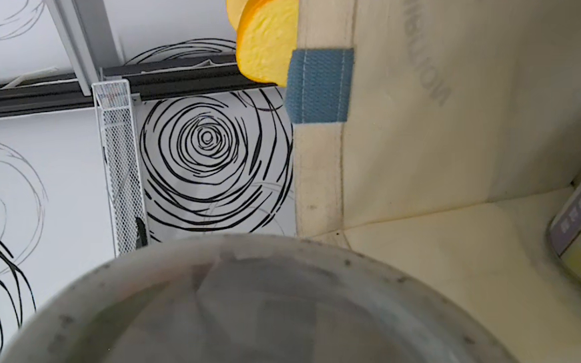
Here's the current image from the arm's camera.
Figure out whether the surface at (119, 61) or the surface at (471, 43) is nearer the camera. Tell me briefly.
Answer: Should be the surface at (471, 43).
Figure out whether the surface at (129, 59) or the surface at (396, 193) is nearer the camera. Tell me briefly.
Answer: Should be the surface at (396, 193).
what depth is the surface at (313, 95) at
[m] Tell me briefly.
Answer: 0.264m from the camera.
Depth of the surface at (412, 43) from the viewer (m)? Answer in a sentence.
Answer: It's 0.273m away.
